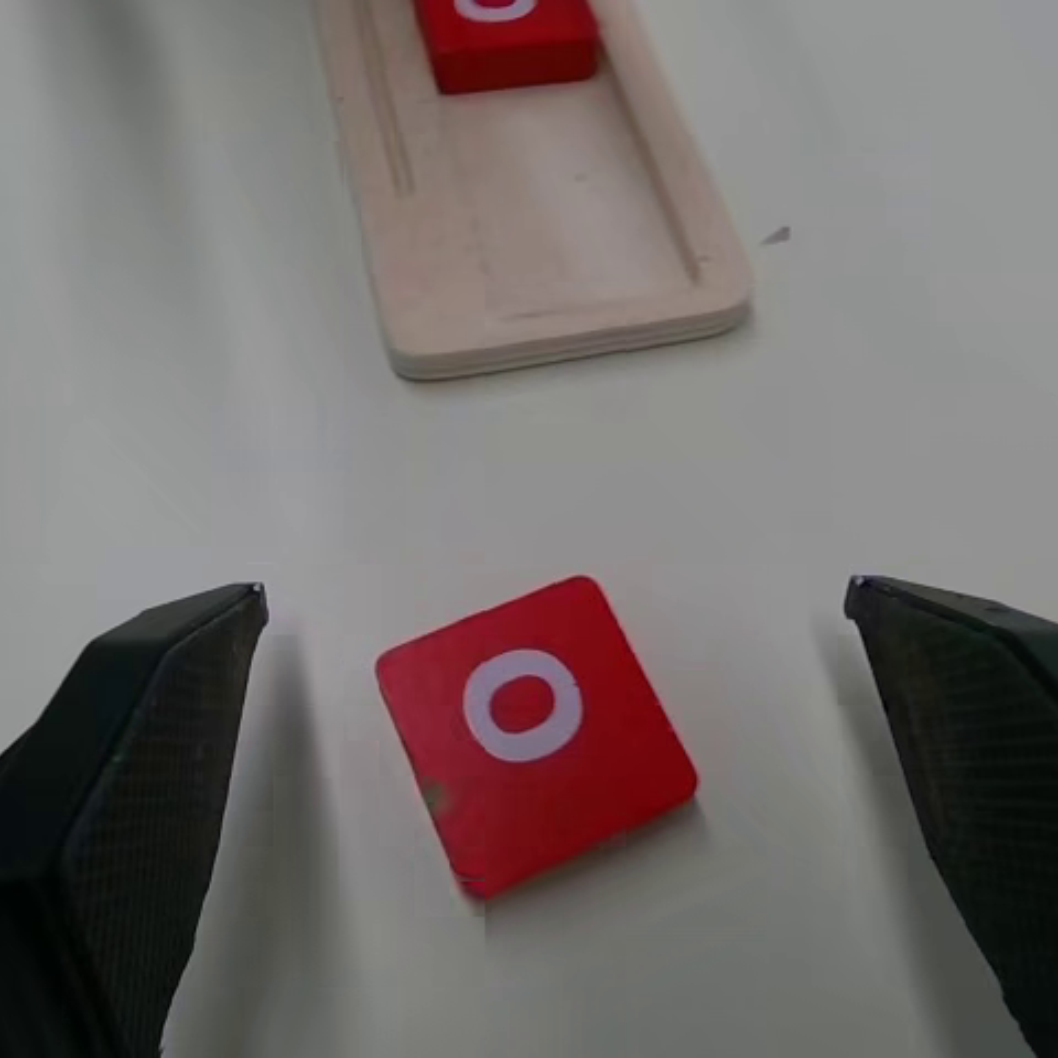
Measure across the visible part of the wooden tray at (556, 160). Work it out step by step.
True size ≈ 6.4 cm
Edge pixels: (357, 197), (689, 136)
Size in pixels = sqrt((689 - 357)^2 + (197 - 136)^2) = 338 px
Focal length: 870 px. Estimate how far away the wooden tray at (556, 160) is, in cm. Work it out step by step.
Distance from the camera = focal length * true size / size in pixels = 870 * 6.4 / 338 = 16.5 cm
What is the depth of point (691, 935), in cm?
10.6
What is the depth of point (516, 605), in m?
0.114
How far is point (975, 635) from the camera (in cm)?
7.8
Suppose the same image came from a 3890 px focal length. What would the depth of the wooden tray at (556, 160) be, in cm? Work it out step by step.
Distance from the camera = focal length * true size / size in pixels = 3890 * 6.4 / 338 = 73.7 cm
